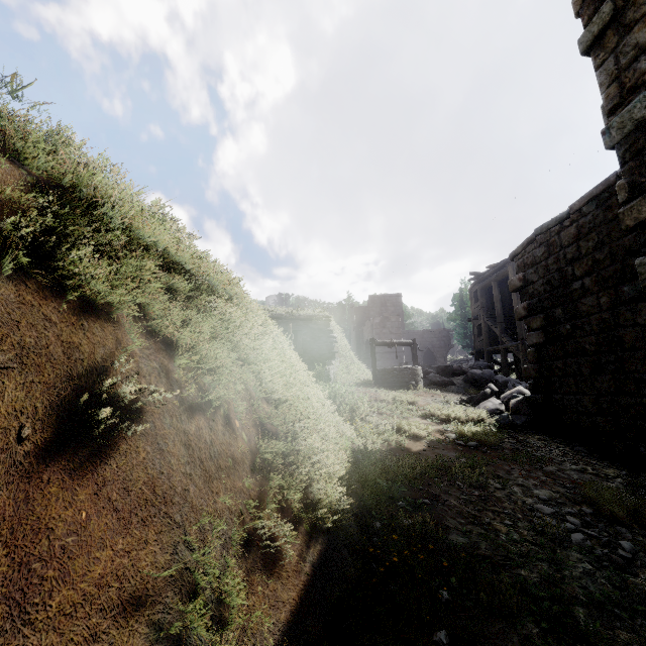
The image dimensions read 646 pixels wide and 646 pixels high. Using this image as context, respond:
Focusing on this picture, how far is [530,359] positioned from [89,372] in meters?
9.86

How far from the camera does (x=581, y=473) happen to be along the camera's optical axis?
217 inches

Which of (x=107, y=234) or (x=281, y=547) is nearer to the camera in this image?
(x=107, y=234)

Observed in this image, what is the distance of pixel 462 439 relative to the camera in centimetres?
652

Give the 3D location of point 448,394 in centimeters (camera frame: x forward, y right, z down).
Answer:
(1244, 484, 274)

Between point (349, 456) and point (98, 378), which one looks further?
point (349, 456)

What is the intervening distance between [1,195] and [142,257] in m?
0.76

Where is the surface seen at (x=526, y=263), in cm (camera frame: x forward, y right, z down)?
(890, 560, -163)

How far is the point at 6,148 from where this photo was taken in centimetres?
169

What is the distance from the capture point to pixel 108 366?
1.70 metres

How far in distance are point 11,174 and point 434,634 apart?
3.68 metres

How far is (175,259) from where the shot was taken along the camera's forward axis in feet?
8.79

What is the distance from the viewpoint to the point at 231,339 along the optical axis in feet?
9.79

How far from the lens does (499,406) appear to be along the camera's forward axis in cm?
877

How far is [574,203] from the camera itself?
23.3ft

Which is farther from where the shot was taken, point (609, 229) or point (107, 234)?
point (609, 229)

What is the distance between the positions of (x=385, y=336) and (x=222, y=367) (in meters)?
29.5

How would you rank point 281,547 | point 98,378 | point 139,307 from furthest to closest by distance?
point 281,547 → point 139,307 → point 98,378

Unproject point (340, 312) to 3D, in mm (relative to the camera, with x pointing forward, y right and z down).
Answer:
(59062, 3230, -1938)

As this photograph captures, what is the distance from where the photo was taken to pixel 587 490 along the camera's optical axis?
14.7 feet

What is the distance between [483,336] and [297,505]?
25.7 meters

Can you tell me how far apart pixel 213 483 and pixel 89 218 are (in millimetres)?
1724

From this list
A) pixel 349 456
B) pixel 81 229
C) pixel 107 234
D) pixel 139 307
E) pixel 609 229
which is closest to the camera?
pixel 81 229
